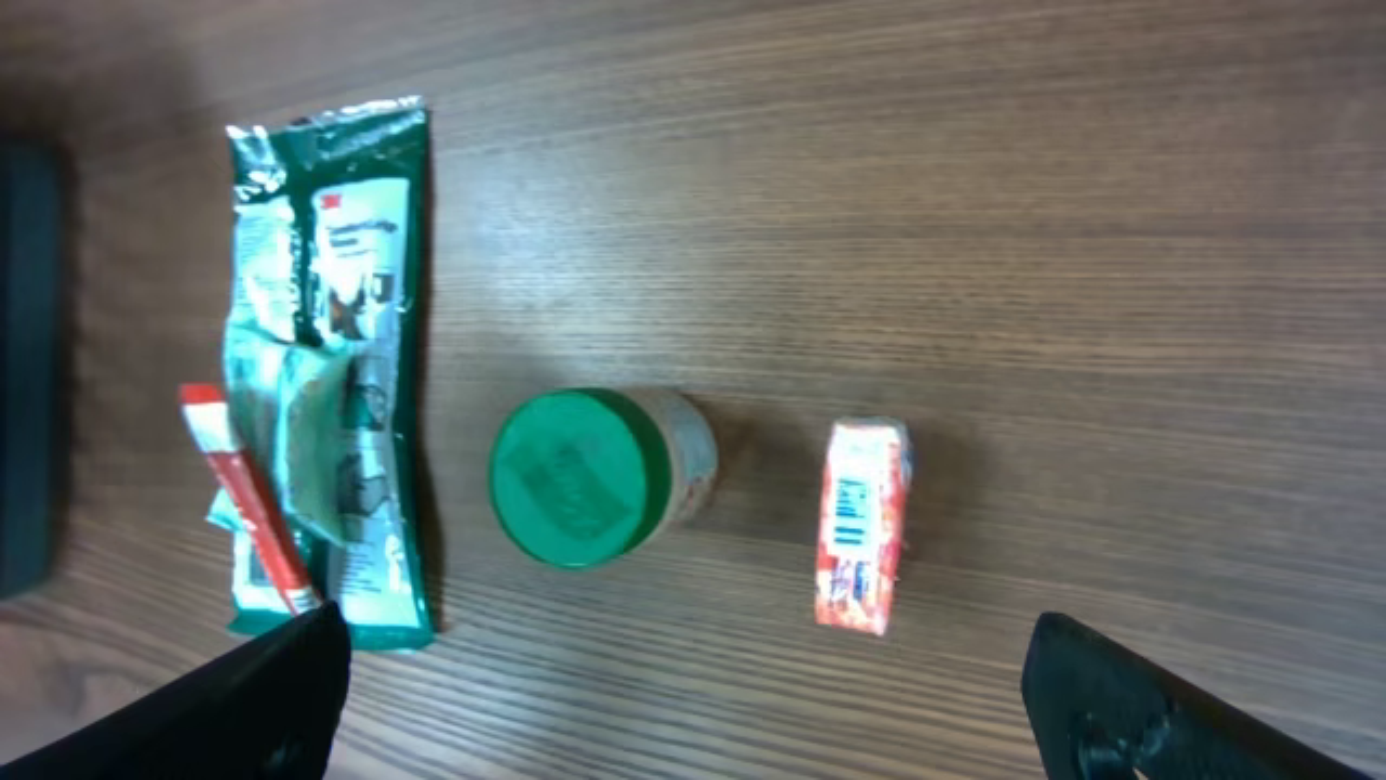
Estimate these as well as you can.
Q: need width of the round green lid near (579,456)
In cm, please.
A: 6.8 cm wide.
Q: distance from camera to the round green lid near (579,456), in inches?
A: Approximately 9.9 in.
